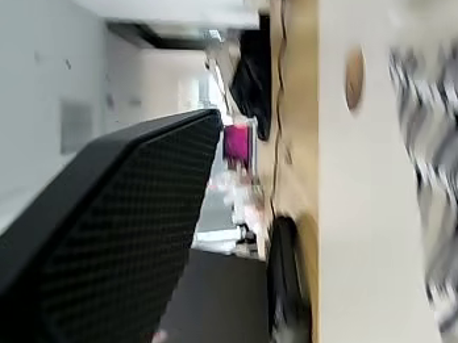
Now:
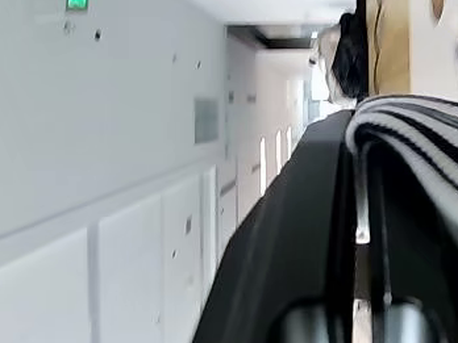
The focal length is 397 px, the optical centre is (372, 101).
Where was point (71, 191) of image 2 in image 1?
out of view
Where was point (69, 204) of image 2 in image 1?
out of view
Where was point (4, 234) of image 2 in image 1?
out of view
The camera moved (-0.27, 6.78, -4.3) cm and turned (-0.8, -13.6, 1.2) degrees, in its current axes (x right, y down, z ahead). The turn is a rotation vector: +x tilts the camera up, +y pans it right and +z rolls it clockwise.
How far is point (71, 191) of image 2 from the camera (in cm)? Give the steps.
In image 1: out of view, so can't triangulate
Depth by eye ≈ 225.8 cm
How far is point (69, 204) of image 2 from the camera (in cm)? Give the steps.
In image 1: out of view, so can't triangulate
Depth by eye ≈ 223.3 cm
